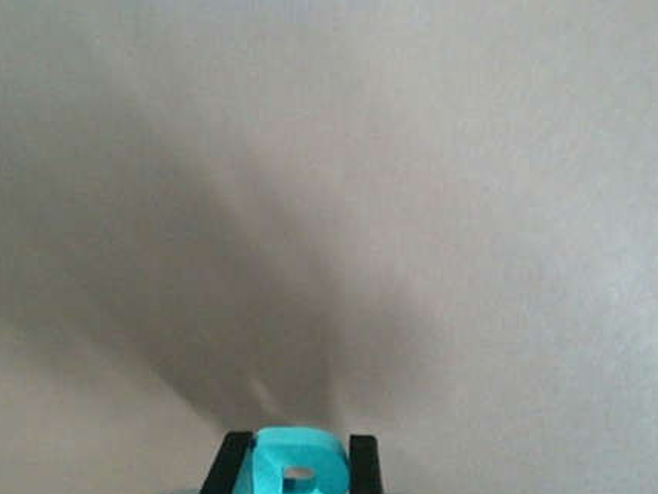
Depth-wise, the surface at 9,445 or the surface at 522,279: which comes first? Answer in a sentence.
Between the surface at 9,445 and the surface at 522,279, the lens is nearest to the surface at 522,279.

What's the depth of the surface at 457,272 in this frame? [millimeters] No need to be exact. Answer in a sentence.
Judging by eye, the surface at 457,272 is 161 mm from the camera.

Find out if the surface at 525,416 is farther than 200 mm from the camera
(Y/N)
N.

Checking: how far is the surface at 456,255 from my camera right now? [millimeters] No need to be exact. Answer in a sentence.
From the viewpoint of this photo, the surface at 456,255 is 160 mm away.

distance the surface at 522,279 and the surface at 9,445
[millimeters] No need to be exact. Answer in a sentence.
A string stretched from the surface at 522,279 to the surface at 9,445 would measure 167 mm.

